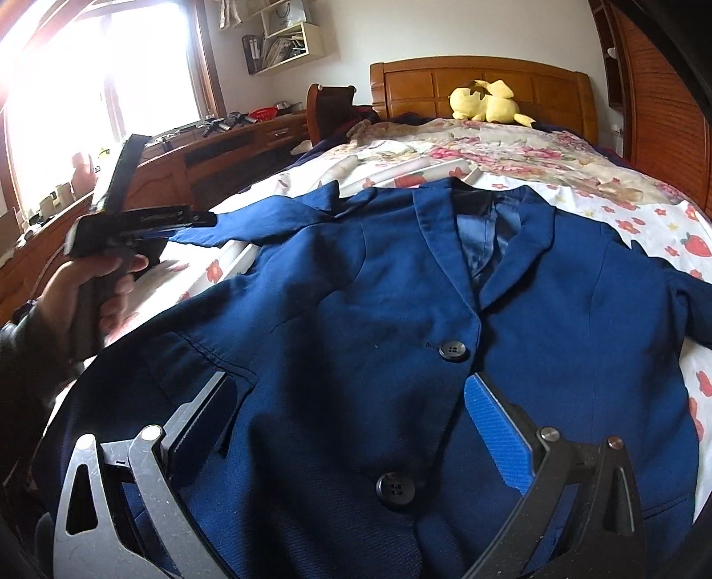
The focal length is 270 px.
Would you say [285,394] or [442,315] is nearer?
[285,394]

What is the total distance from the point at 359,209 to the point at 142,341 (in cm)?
30.8

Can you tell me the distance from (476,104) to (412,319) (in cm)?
140.7

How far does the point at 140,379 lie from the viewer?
0.491 feet

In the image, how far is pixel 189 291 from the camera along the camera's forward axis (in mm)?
258

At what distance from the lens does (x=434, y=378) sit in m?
0.15

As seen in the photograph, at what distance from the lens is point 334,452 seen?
0.11 m

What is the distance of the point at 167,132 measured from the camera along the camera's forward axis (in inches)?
42.60

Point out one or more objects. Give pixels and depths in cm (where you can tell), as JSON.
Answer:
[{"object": "yellow plush toy", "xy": [487, 105], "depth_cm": 98.5}, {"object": "flowered bedsheet", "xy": [659, 232]}, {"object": "navy blue suit jacket", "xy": [365, 285], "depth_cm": 23.5}, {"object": "wooden desk", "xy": [214, 152], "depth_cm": 104.6}, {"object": "wooden headboard", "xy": [430, 83], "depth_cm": 116.1}]

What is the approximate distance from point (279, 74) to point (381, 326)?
2209 millimetres

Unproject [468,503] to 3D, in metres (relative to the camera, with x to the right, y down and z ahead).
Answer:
(0.052, 0.090, 0.088)

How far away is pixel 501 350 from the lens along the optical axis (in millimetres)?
155

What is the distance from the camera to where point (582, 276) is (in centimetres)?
19.0

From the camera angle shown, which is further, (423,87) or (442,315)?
(423,87)

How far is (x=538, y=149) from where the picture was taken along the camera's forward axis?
758mm

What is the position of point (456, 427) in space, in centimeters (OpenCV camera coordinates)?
(5.4, 6.4, 12.1)

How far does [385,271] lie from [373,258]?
0.03 meters

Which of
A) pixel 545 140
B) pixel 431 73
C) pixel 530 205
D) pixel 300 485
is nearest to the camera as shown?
pixel 300 485
